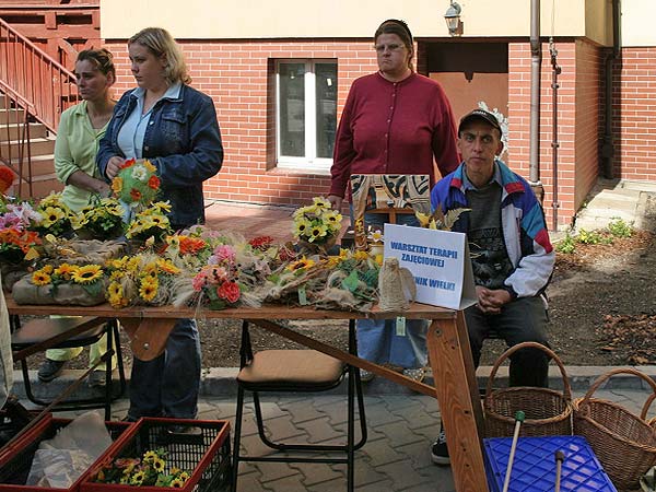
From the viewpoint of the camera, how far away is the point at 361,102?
541 cm

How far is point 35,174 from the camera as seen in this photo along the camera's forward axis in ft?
37.0

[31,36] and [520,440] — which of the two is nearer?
[520,440]

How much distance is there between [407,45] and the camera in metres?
5.27

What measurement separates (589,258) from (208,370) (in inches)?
174

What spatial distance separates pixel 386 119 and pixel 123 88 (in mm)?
6574

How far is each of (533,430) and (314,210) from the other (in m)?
1.24

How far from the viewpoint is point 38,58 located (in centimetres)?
1226

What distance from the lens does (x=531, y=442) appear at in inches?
147

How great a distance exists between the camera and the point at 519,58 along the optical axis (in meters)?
9.66

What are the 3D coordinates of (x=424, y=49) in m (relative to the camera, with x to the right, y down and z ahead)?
(1.03, -2.09, 10.21)

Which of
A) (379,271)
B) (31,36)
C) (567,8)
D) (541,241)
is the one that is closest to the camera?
(379,271)

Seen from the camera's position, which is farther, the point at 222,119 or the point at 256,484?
the point at 222,119

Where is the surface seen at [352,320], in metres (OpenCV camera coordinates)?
(0.10, 0.31, 4.02)

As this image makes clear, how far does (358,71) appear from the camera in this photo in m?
10.3

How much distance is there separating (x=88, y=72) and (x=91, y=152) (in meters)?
0.43

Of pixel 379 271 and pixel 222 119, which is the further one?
pixel 222 119

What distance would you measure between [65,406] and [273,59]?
655 cm

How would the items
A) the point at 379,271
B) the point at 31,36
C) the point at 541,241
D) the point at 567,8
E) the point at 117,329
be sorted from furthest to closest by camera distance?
the point at 31,36
the point at 567,8
the point at 117,329
the point at 541,241
the point at 379,271

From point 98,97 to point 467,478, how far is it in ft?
9.79

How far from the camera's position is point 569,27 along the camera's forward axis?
9.41 meters

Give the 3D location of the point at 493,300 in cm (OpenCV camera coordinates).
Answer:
(74, 24, 428)

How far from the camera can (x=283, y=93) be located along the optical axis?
11.0 metres
